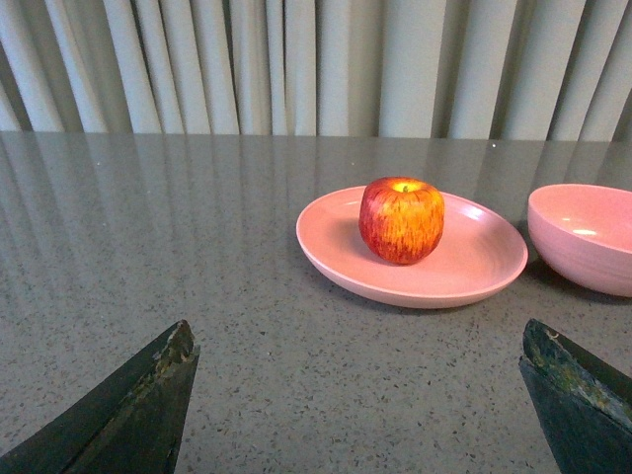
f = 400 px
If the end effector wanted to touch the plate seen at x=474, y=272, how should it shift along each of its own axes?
Right 124 mm / down 116 mm / forward 195 mm
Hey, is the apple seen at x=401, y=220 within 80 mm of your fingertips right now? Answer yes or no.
No
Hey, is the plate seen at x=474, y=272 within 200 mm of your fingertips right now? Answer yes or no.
No
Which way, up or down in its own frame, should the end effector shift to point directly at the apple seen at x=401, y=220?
Down
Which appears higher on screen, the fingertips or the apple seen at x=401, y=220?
The apple seen at x=401, y=220
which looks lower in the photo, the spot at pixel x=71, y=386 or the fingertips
The spot at pixel x=71, y=386
